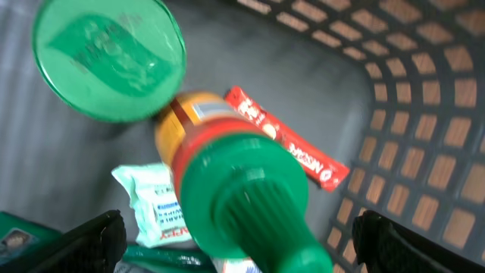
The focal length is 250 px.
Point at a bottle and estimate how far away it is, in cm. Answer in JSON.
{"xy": [241, 185], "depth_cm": 9.0}
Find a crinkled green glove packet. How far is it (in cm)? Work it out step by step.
Location: (145, 180)
Edge pixels: (139, 166), (163, 244)
Span in pixels = sqrt((163 - 139)^2 + (244 - 166)^2) = 82 px
Real span: about 6.8 cm
Depth = focal length * real span / span in pixels = 250 * 6.8 / 82 = 20.7 cm
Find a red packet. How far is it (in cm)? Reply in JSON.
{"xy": [327, 171], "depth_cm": 25.6}
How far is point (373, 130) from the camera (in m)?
0.250
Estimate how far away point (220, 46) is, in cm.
20.9
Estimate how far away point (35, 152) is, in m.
0.180
